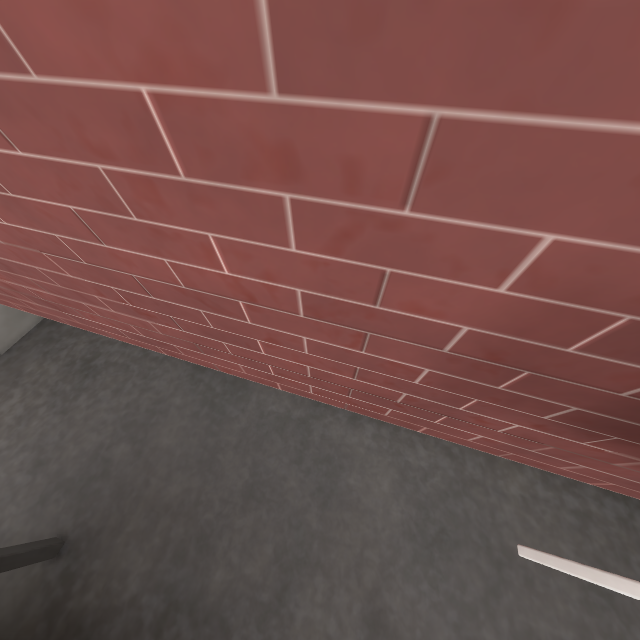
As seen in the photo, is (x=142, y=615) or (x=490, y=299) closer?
(x=490, y=299)

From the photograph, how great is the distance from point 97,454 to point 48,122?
1524 mm

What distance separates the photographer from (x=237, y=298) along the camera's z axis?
363 millimetres

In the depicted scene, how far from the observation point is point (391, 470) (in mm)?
1121

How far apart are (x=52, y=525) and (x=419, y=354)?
65.80 inches

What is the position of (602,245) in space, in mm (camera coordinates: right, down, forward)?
(193, -51, 164)

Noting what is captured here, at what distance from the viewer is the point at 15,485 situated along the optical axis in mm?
1102

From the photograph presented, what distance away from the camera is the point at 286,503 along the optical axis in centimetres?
105.5

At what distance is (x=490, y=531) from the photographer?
3.270ft

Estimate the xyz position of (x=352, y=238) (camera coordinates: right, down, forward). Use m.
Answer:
(0.030, -0.074, 0.218)

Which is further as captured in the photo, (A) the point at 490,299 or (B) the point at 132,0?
(A) the point at 490,299

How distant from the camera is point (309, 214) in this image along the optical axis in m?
0.21

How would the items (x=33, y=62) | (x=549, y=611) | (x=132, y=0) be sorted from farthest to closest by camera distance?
(x=549, y=611), (x=33, y=62), (x=132, y=0)

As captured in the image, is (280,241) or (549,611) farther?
(549,611)

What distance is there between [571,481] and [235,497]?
152.4cm

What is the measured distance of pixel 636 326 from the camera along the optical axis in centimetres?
20.5

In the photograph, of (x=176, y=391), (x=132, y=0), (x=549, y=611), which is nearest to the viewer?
(x=132, y=0)

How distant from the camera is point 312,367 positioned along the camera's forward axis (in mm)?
497

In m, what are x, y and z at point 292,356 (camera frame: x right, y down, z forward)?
(-0.055, 0.073, 0.481)

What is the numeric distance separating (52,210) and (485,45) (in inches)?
19.00

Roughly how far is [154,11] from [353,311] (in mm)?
272

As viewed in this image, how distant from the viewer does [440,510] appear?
1037mm

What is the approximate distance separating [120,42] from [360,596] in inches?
57.09
